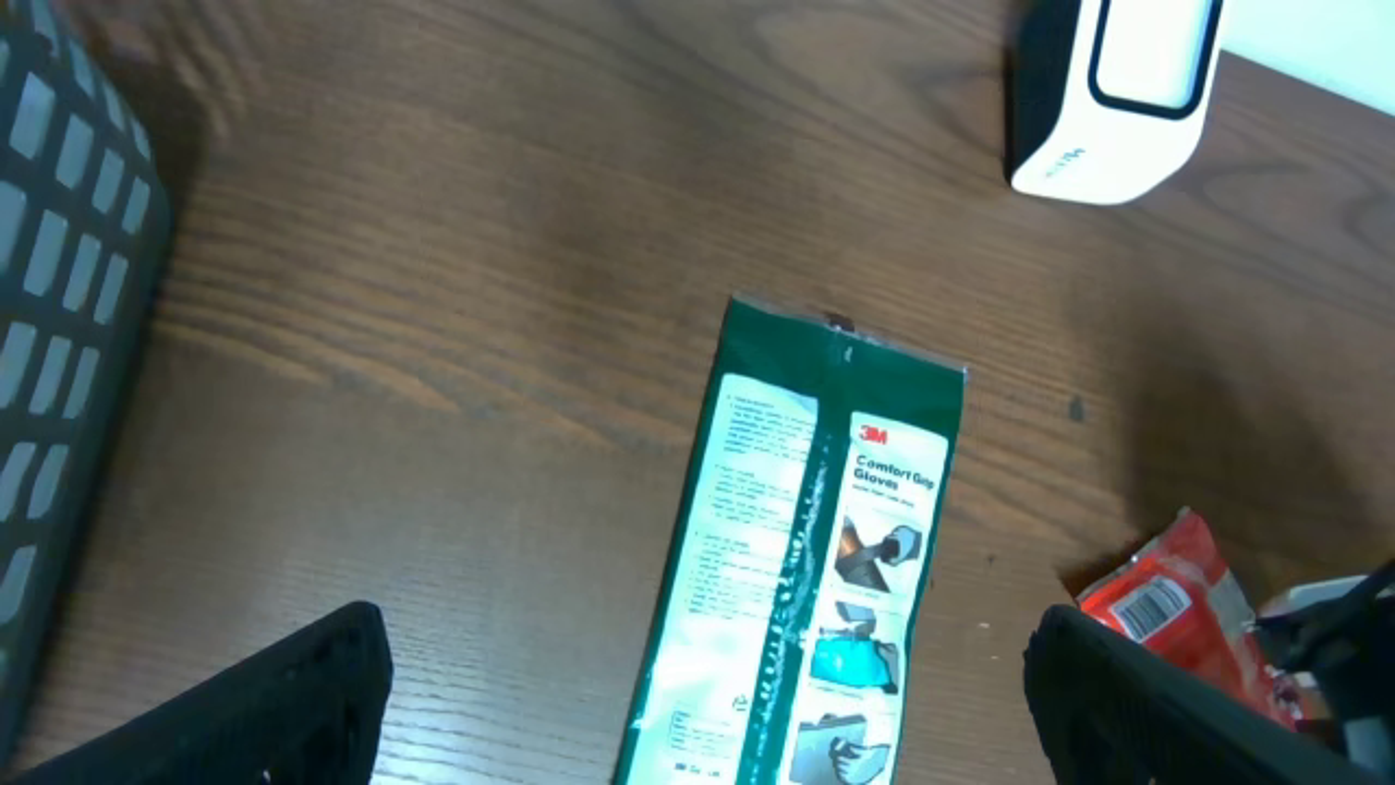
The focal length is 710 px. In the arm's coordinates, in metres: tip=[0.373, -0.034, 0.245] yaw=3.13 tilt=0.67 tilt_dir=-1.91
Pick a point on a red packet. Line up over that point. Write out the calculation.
Red packet: at (1169, 600)
Where the gripper would land: (567, 549)
Error right in the image ≈ 0.324 m
Error up in the image ≈ -0.027 m
Image right, in the arm's axes = (cos(yaw), sin(yaw)) = (cos(3.13), sin(3.13)) = (-1.000, 0.012)
Image up, in the arm's axes = (-sin(yaw), cos(yaw)) = (-0.012, -1.000)
Move = error right × image right + error up × image up = 0.324 × (-1.000, 0.012) + (-0.027) × (-0.012, -1.000) = (-0.324, 0.031) m
New position = tip + move = (0.373, -0.034) + (-0.324, 0.031) = (0.049, -0.003) m
Length of the move = √((-0.324)² + 0.031²) = 0.325 m
Lined up before moving (within 0.02 m)? 0.325 ≥ 0.02, so no
